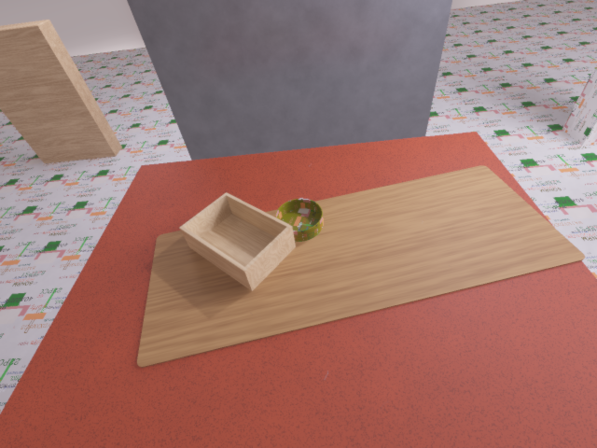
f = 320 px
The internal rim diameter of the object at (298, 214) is 0.072 metres.
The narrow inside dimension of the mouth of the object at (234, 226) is 0.085 metres.
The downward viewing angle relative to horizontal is 45°.
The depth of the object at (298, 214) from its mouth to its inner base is 0.021 metres.
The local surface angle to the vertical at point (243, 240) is 90°.
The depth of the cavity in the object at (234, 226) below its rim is 0.041 metres.
